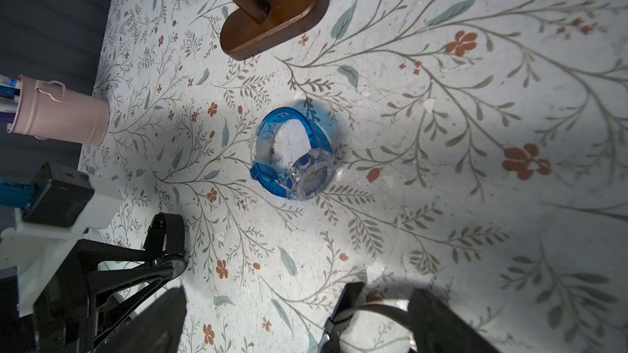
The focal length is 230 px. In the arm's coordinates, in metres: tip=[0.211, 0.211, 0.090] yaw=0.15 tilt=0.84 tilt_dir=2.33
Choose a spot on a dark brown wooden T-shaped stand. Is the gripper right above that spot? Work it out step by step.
Dark brown wooden T-shaped stand: at (274, 15)
Going straight down, the gripper lands at: (364, 266)
Offset right in the picture ≈ -0.066 m
Offset up in the picture ≈ 0.203 m
Picture right, in the arm's axes = (cos(yaw), sin(yaw)) = (cos(0.15), sin(0.15)) = (0.989, 0.149)
Picture up, in the arm's axes = (-sin(yaw), cos(yaw)) = (-0.149, 0.989)
Move = offset right × picture right + offset up × picture up = -0.066 × (0.989, 0.149) + 0.203 × (-0.149, 0.989) = (-0.096, 0.191) m
Goal = tip + move = (0.211, 0.211) + (-0.096, 0.191) = (0.115, 0.402) m
Distance to move = √((-0.096)² + 0.191²) = 0.214 m
Lined up (within 0.02 m)? 0.214 ≥ 0.02, so no
